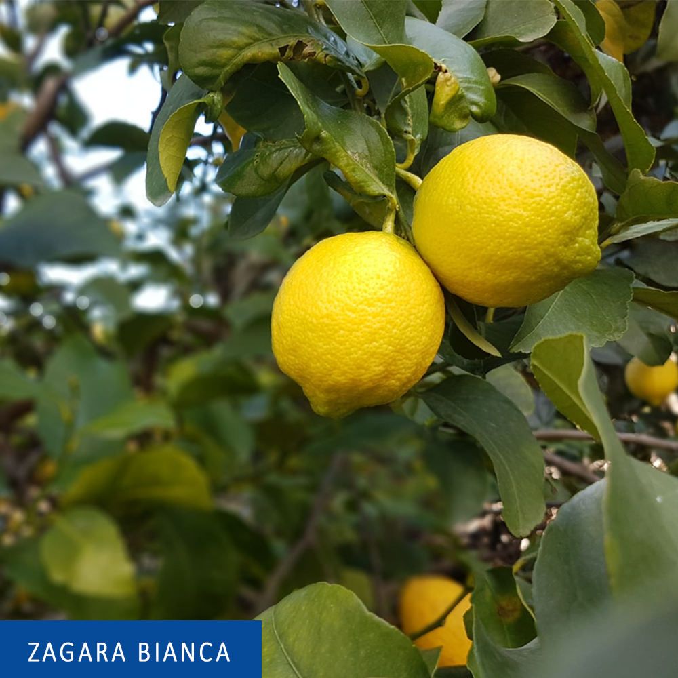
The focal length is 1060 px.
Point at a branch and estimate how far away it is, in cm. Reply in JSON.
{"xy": [304, 537], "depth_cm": 98.7}
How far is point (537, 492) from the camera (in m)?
0.444
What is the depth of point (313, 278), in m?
0.424
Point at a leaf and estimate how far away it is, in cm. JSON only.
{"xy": [497, 444], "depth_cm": 45.1}
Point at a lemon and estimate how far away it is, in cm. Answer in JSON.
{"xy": [507, 221], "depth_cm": 40.7}
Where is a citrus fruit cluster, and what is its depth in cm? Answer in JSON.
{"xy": [459, 245], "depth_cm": 41.2}
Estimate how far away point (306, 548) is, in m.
1.038
